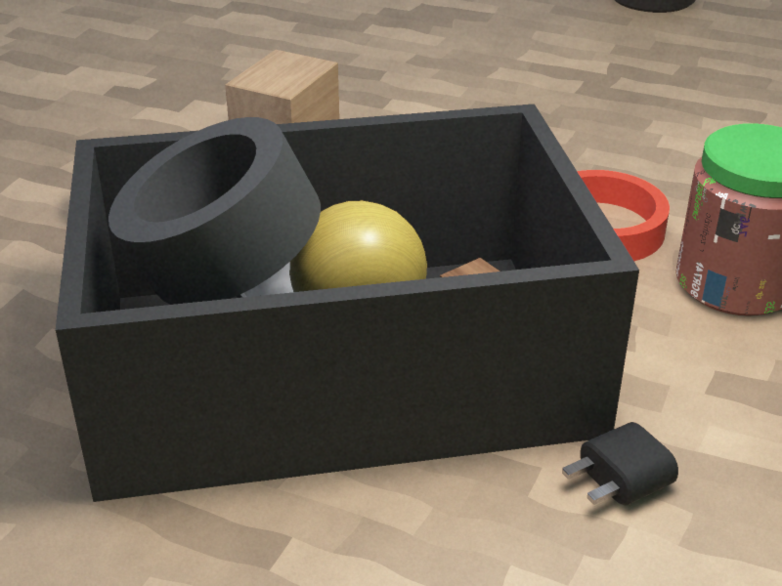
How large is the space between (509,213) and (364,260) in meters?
0.208

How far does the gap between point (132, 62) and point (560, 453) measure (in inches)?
25.52

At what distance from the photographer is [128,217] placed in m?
0.608

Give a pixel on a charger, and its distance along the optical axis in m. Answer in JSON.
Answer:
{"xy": [625, 465], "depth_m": 0.605}

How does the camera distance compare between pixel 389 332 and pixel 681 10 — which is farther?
pixel 681 10

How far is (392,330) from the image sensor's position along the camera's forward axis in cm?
58.1

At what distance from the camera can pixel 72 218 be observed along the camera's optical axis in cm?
62.8

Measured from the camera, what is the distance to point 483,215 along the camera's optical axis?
2.552ft

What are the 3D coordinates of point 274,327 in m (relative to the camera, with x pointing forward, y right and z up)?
(0.567, -0.060, -0.018)

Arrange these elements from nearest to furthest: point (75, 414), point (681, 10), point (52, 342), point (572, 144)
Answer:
point (75, 414) < point (52, 342) < point (572, 144) < point (681, 10)

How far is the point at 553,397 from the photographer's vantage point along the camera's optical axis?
629mm

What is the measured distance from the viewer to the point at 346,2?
1218mm

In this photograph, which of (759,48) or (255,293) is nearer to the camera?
(255,293)

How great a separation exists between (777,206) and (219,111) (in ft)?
1.679

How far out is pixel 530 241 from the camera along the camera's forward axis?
0.749 meters

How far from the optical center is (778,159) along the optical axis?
709 mm

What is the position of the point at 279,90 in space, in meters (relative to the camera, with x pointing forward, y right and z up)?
(0.848, -0.085, 0.155)

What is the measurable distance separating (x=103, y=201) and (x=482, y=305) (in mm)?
277
